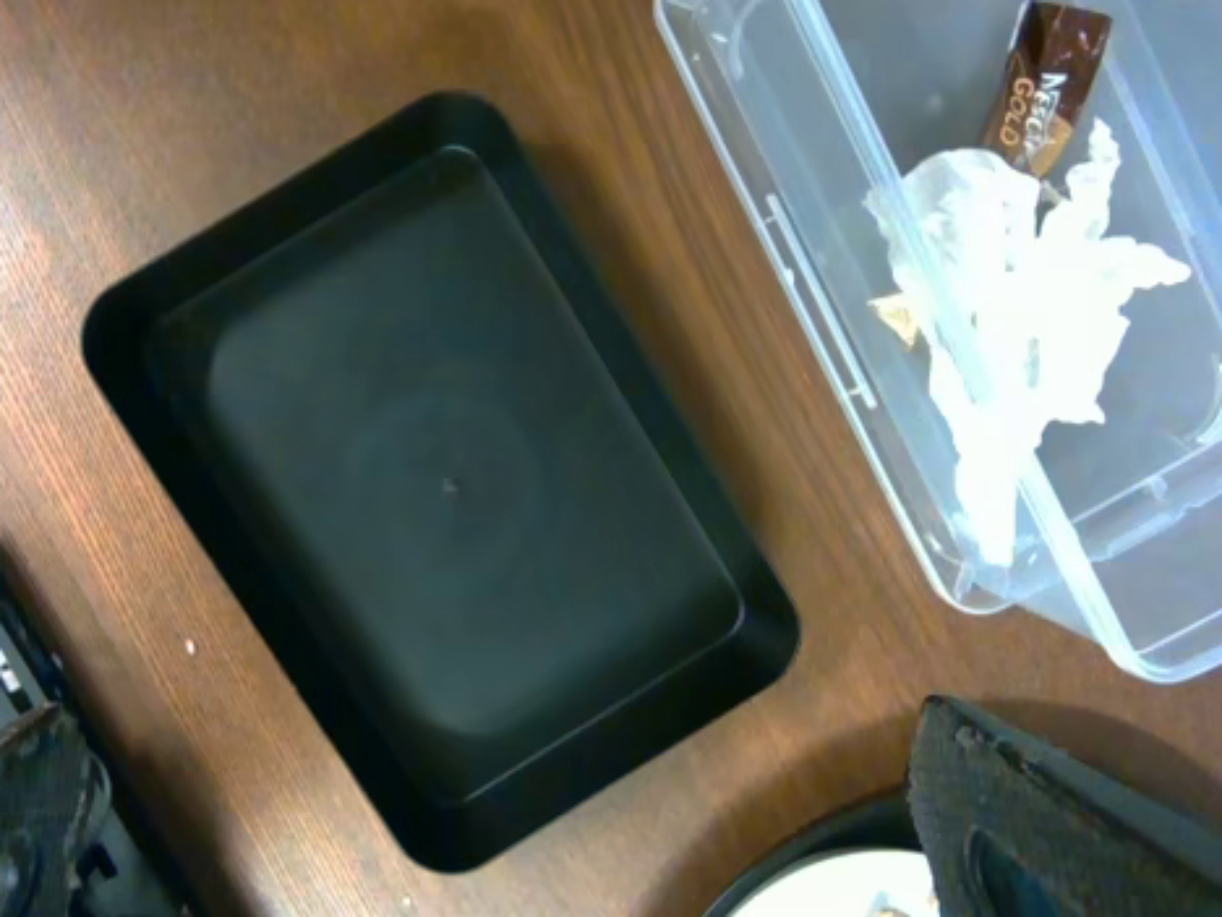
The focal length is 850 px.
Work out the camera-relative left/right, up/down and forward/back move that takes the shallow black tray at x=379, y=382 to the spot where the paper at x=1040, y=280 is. right: 10.6 in, then up: 1.5 in, then back: 1.0 in
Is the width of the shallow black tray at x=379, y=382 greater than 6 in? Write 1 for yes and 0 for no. 1
